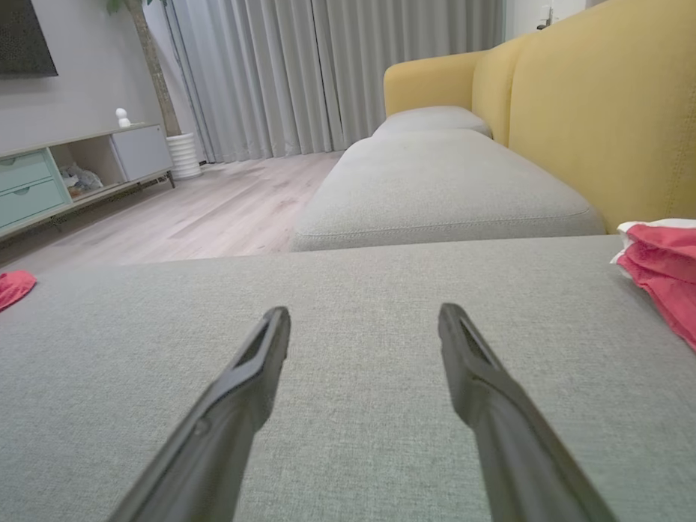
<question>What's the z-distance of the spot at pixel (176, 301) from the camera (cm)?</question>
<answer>approximately 37.4 cm</answer>
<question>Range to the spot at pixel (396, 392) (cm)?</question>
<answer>approximately 22.1 cm</answer>
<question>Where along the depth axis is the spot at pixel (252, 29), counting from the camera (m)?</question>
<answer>approximately 3.463 m</answer>
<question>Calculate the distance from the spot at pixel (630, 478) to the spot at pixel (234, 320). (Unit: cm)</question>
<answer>approximately 28.7 cm</answer>
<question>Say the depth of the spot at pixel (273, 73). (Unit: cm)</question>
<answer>approximately 358.3 cm</answer>
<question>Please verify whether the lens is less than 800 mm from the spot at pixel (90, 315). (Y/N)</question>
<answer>Y</answer>
